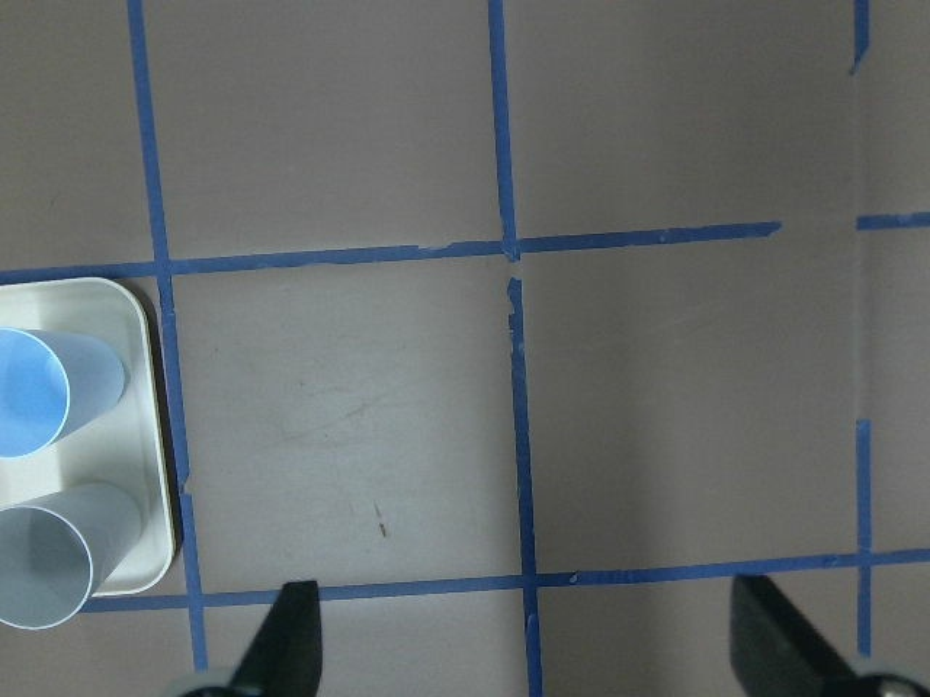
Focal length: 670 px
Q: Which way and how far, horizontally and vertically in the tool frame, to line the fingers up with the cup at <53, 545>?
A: Left: 295 millimetres / down: 106 millimetres
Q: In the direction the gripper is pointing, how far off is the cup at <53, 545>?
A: 281 millimetres
